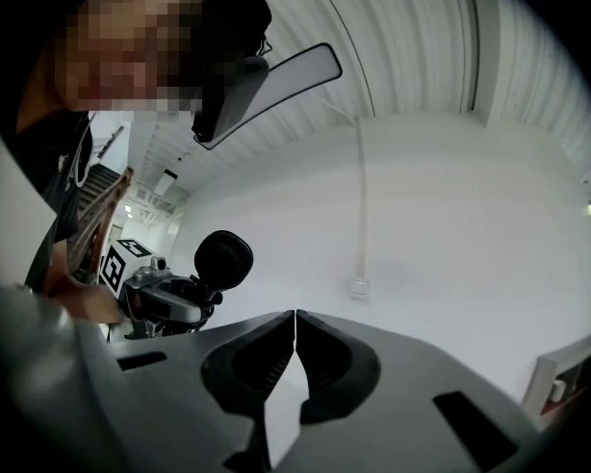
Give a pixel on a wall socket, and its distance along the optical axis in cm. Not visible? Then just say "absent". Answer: (355, 284), 52.5 centimetres
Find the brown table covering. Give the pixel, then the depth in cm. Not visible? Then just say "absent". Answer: absent
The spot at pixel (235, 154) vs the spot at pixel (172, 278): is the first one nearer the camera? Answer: No.
